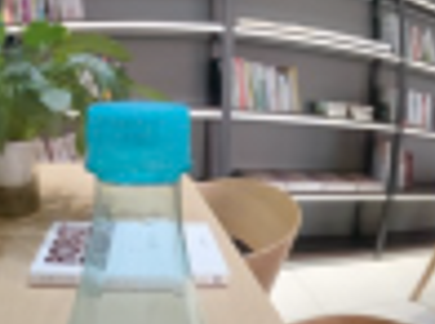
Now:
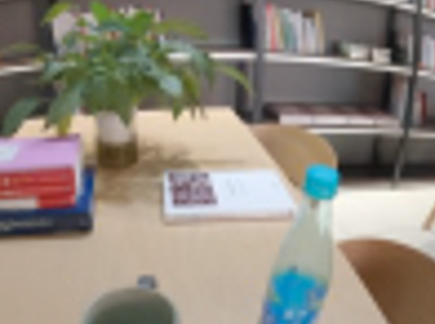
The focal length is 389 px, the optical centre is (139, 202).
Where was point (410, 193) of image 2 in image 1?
[395, 262]
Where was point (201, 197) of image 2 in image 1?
[90, 253]
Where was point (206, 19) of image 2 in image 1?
[171, 76]
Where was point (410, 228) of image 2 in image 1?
[396, 301]
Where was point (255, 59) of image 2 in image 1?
[221, 118]
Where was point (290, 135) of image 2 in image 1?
[248, 192]
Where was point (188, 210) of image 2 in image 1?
[61, 269]
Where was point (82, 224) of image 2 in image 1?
out of view
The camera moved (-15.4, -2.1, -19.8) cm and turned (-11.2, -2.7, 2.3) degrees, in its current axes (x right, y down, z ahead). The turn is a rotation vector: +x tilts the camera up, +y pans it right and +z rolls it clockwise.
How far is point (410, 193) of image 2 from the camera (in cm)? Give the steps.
Same point in image 1: (395, 262)
Lens distortion: too large to triangulate
Estimated depth ≈ 214.5 cm
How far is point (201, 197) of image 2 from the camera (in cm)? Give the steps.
Same point in image 1: (90, 253)
Lens distortion: small
Corrected for the turn = (90, 253) rotated by (11.2, 2.7, -2.3) degrees = (109, 178)
Shift in x = 109 - 201 = -92 px
Pixels from centre = 109 - 139 = -30 px
Depth = (focal length × move right - pixels from centre × move ahead) / shift = (389 × (-15.4) - (-30) × (-19.8)) / (-92) = (-5990.6 - 594) / (-92) = -6584.6 / (-92) = 71.6 cm
